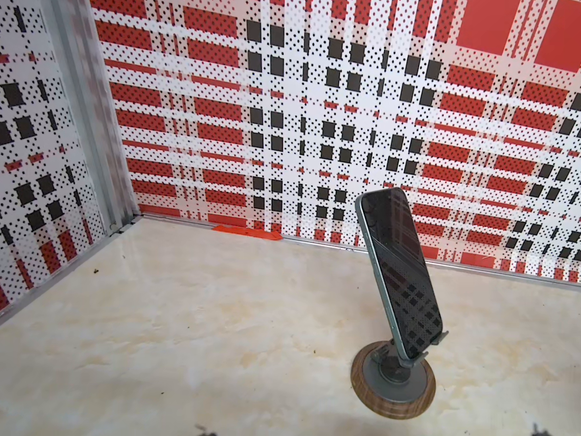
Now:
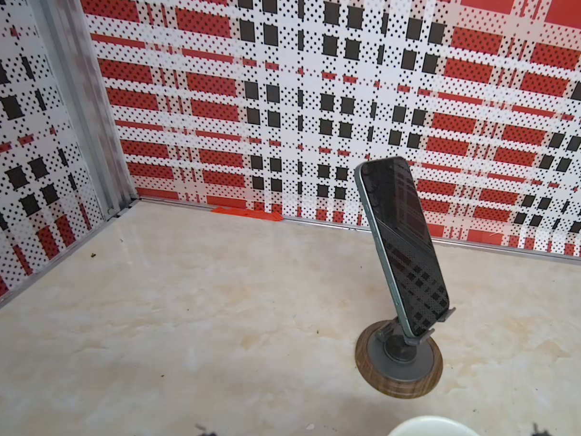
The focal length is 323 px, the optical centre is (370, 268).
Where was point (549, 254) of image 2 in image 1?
[539, 278]
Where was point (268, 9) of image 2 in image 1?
[276, 43]
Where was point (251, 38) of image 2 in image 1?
[258, 68]
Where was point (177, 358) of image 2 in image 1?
[177, 375]
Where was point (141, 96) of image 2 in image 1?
[149, 118]
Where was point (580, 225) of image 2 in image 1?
[569, 251]
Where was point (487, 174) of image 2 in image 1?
[480, 200]
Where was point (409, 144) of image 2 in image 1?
[406, 171]
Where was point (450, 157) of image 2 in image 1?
[445, 184]
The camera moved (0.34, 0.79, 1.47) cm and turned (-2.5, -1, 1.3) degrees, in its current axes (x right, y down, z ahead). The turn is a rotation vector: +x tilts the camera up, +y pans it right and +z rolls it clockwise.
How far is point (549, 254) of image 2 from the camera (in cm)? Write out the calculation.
In image 1: (539, 278)
Lens distortion: small
Corrected for the turn = (539, 278) rotated by (2.5, 1, -1.3) degrees = (546, 260)
Parallax in y = 260 - 254 = 6 px, too small to triangulate
Depth by eye ~ 62.2 cm
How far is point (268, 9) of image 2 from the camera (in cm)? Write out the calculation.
In image 1: (276, 43)
Lens distortion: small, but non-square pixels can throw off triangulation
Depth by eye ~ 41.6 cm
